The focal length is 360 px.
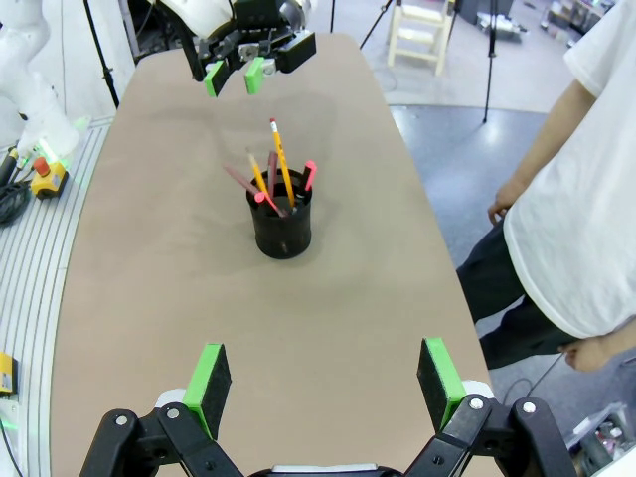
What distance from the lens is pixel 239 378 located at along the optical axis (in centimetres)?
41.8

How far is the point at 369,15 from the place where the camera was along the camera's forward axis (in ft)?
10.21

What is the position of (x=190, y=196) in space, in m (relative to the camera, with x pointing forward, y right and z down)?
(0.567, -0.211, -0.087)

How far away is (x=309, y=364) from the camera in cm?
43.0

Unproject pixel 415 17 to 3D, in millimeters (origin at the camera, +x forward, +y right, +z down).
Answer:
(2174, 709, -1680)

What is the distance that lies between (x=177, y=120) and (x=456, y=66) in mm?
2775

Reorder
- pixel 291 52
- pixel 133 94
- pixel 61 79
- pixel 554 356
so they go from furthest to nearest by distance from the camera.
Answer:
pixel 554 356, pixel 61 79, pixel 133 94, pixel 291 52

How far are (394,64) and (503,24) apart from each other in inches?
70.93

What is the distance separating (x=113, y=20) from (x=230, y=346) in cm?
195.5

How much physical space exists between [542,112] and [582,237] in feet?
8.51

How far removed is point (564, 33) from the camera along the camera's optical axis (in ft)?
12.29

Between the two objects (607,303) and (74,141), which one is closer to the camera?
(607,303)

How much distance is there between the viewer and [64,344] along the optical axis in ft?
1.38

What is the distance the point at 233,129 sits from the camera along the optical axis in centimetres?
65.7

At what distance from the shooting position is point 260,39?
35.4cm

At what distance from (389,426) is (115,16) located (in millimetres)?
2168

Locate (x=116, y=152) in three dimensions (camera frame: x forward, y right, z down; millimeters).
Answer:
(625, -400, -193)

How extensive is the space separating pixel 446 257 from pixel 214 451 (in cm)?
48.5

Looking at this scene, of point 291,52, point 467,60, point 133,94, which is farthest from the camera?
point 467,60

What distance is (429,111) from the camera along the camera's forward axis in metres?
2.26

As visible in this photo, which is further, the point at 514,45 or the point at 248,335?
the point at 514,45

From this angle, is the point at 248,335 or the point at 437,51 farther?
the point at 437,51

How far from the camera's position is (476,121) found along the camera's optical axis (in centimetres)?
224.4
